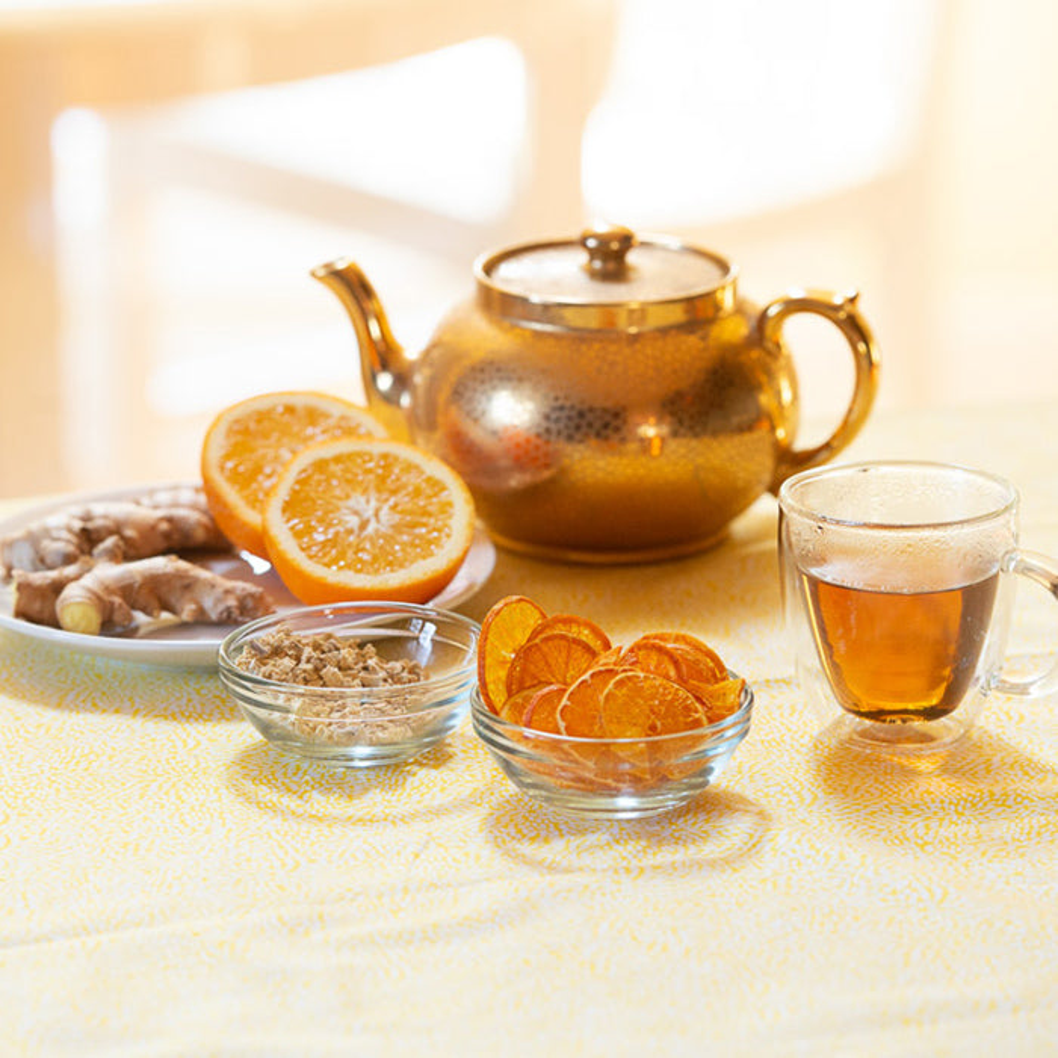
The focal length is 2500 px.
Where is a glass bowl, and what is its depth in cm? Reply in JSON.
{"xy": [612, 762], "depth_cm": 78.0}
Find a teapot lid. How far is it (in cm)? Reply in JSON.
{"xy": [605, 281], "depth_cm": 101.3}
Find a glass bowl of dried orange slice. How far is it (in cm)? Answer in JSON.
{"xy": [603, 714], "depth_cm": 78.7}
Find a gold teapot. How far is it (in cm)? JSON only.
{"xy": [608, 392], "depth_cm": 98.9}
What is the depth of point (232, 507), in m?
0.98
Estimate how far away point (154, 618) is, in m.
0.93
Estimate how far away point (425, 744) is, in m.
0.84
